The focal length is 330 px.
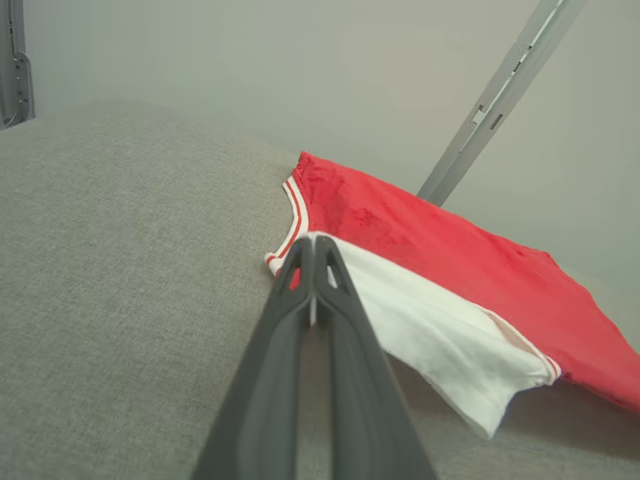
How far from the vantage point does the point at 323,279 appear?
0.272ft

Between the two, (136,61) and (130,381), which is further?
(136,61)

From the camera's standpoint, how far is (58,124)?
1.047ft

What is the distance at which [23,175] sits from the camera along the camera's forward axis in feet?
0.798

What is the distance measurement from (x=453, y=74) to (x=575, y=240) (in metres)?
0.560

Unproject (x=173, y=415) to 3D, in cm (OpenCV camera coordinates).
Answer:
(-7.6, 9.1, 16.6)

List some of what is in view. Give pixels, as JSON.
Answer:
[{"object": "sleeve", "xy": [443, 333]}]

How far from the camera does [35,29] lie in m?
0.627

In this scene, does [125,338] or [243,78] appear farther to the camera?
[243,78]

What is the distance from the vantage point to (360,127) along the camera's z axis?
727mm

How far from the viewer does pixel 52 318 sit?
0.173m

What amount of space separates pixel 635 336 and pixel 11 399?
0.627 m

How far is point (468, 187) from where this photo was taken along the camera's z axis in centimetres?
80.3

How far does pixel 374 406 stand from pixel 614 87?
0.902 m

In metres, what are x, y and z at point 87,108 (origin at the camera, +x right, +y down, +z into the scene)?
(-0.283, -0.160, 0.369)

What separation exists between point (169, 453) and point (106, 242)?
14.5cm

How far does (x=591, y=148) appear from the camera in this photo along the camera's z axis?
2.387 ft

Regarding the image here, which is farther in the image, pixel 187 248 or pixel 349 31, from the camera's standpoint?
pixel 349 31
